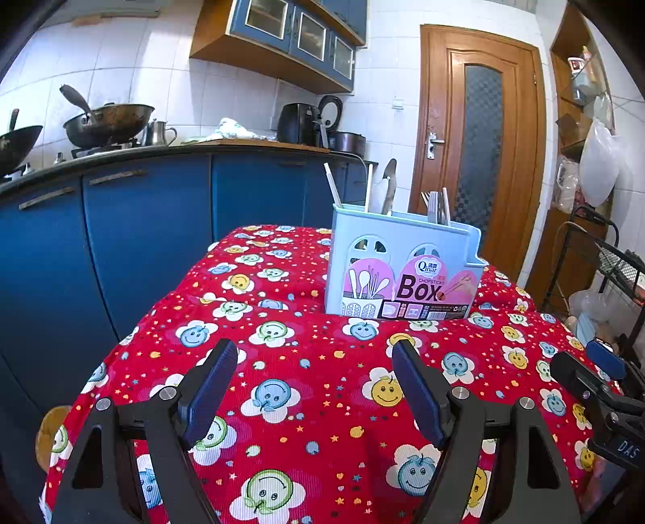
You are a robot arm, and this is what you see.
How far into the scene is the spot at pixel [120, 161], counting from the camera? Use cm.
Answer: 39.4 cm
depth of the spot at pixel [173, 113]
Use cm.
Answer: 81.6 cm
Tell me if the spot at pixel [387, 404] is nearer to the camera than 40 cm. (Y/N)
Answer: Y
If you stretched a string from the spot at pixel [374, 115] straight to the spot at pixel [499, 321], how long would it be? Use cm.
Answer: 165.6 cm
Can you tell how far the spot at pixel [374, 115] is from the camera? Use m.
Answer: 1.423 m
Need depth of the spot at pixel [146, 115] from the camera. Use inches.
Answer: 20.4 in
